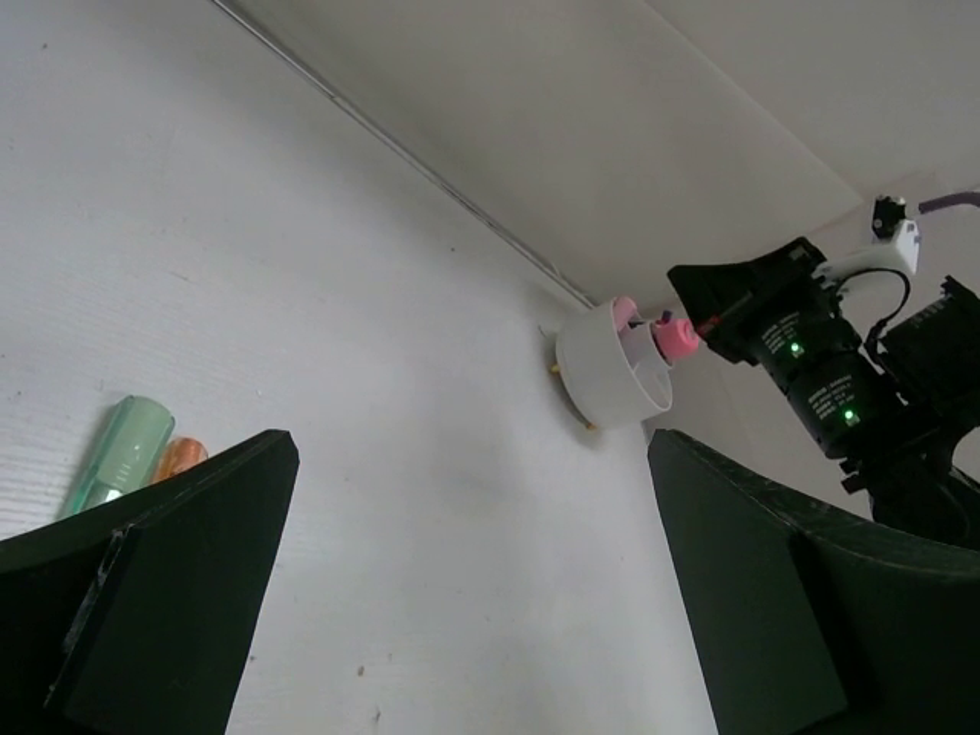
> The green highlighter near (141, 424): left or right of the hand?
Left.
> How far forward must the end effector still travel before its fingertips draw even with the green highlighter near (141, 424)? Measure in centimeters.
7.6 cm.
